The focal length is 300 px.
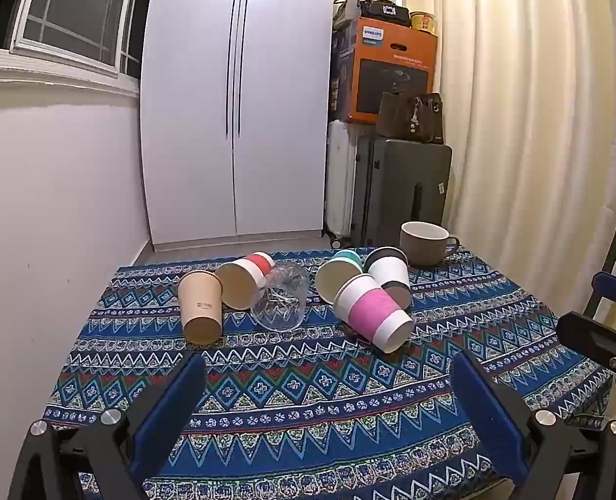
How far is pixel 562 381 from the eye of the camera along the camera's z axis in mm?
272

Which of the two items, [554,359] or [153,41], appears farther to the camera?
[153,41]

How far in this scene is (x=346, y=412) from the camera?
27.8 centimetres

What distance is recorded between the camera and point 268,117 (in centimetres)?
146.0

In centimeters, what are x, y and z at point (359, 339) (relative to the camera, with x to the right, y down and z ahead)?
(6.7, 11.9, 38.5)

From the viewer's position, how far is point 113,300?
0.444 metres

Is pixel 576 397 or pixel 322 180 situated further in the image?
pixel 322 180

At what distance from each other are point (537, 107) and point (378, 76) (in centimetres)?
73.4

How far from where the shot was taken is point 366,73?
1.206 meters

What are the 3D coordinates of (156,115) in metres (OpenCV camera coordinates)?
(-0.787, -0.701, 1.310)

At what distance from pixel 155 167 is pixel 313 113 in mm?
880

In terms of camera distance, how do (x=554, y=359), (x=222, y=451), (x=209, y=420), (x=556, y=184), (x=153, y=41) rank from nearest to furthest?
(x=222, y=451)
(x=209, y=420)
(x=554, y=359)
(x=556, y=184)
(x=153, y=41)

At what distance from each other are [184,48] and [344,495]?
5.672 feet

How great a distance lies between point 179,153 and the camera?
1426 millimetres

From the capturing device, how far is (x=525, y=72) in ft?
2.452

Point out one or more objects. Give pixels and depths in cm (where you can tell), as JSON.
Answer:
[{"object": "clear plastic cup", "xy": [282, 302]}, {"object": "pink-sleeved cup", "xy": [373, 311], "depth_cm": 35.5}, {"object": "curtain", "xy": [550, 114], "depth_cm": 69.8}, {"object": "tan paper cup", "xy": [200, 307], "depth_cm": 35.7}, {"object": "teal-sleeved cup", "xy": [338, 273], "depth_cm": 44.5}, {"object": "black-sleeved cup", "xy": [389, 275], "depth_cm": 43.4}]

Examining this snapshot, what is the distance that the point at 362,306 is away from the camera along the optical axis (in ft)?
1.198

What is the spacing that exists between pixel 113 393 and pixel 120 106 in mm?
1316
